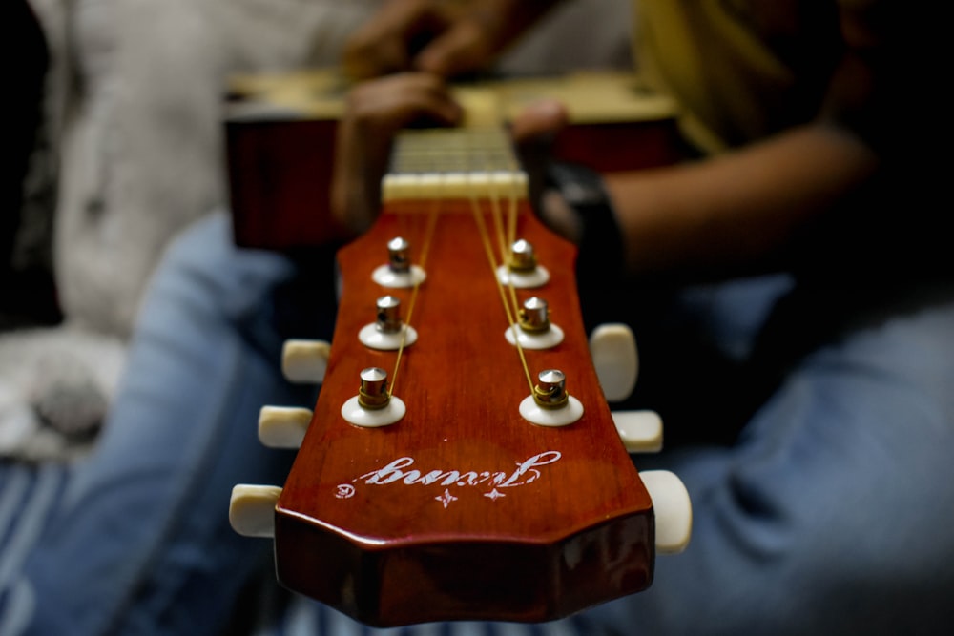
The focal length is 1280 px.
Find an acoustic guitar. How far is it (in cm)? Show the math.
Location: (463, 416)
Edges: (444, 130), (474, 618)
Size in pixels = sqrt((474 - 444)^2 + (618 - 130)^2) = 489 px
Real size: about 20.8 cm
Depth = focal length * real size / size in pixels = 1280 * 20.8 / 489 = 54.4 cm
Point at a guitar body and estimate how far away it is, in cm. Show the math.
Location: (313, 112)
Edges: (229, 161), (672, 108)
Size in pixels = sqrt((672 - 229)^2 + (161 - 108)^2) = 446 px
Real size: about 35.1 cm
Depth = focal length * real size / size in pixels = 1280 * 35.1 / 446 = 100.7 cm
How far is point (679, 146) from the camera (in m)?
1.067
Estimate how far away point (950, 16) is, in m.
0.793
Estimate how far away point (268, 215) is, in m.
0.986
